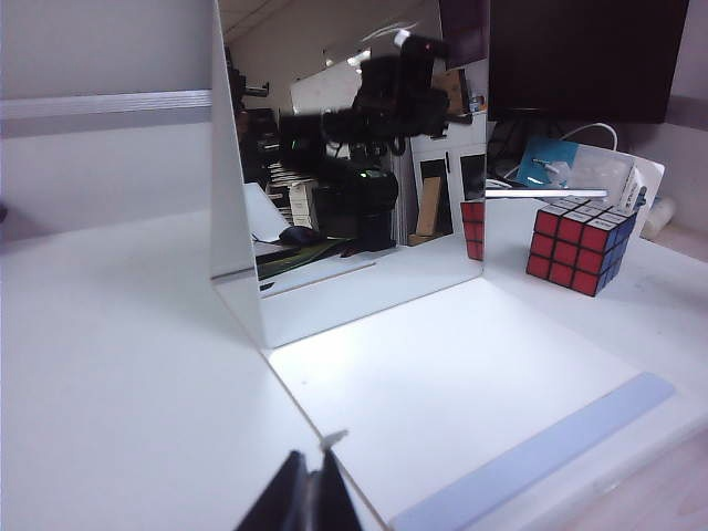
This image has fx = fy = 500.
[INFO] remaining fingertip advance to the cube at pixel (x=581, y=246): 11.0 inches
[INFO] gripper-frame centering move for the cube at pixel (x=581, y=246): right 6.8 inches, then down 3.6 inches
